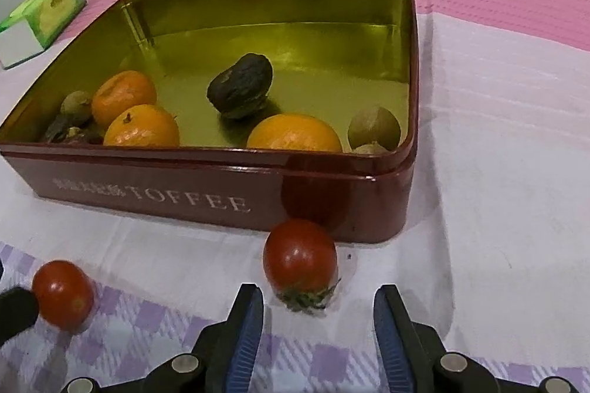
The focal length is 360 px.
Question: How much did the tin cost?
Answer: The photo doesn't show what the tin cost, so I can't tell.

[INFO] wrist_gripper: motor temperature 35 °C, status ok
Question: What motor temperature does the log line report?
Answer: 35 °C

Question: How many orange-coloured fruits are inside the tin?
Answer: There are three orange-coloured fruits in the tin.

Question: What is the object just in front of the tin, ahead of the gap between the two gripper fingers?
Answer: It is a red tomato with a green stem.

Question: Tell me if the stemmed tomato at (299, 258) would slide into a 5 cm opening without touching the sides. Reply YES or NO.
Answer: YES

